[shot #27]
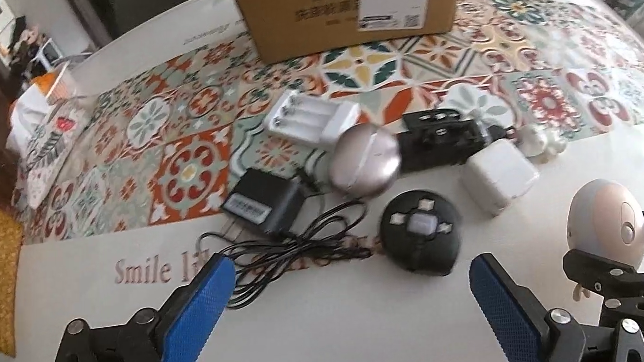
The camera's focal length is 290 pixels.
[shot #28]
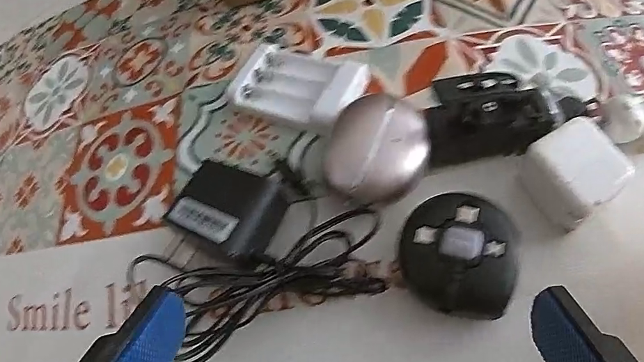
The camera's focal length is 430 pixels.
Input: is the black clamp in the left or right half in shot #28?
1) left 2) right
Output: 2
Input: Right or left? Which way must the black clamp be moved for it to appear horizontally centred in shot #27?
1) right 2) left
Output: 2
